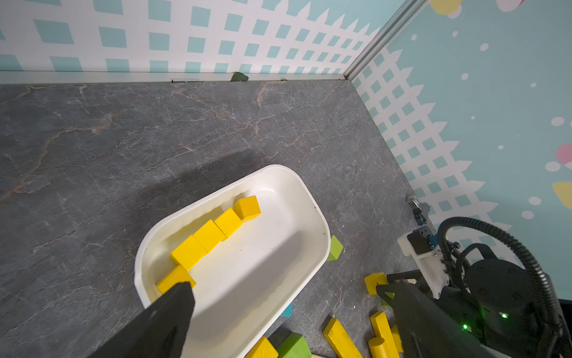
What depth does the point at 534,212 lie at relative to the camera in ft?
1.64

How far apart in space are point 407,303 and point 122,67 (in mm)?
474

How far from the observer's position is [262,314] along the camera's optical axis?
273mm

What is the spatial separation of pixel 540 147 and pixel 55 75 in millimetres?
928

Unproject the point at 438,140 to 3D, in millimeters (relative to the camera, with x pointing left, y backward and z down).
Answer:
(-451, -610, -108)

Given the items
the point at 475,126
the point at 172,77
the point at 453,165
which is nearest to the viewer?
the point at 172,77

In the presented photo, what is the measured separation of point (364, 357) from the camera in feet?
1.19

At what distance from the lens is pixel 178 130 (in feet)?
1.14

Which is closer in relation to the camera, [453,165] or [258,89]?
[258,89]

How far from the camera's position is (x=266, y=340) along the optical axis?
0.899ft

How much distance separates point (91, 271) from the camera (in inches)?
9.46

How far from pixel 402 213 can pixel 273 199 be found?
0.40 meters

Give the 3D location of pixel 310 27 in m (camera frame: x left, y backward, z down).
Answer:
(-0.057, -0.481, -0.329)

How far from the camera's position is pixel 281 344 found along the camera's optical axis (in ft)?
1.00

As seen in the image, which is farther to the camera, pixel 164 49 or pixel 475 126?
pixel 475 126

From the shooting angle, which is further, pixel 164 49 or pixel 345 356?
pixel 164 49

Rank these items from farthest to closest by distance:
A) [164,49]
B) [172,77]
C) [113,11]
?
[172,77] → [164,49] → [113,11]

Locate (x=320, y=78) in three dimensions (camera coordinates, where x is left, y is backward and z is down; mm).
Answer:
(-114, -672, -302)

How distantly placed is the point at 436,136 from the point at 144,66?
736mm

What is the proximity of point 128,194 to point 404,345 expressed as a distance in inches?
12.81

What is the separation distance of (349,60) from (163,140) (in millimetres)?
625

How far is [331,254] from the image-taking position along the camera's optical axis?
37.8cm

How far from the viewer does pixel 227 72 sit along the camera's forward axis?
0.48 meters
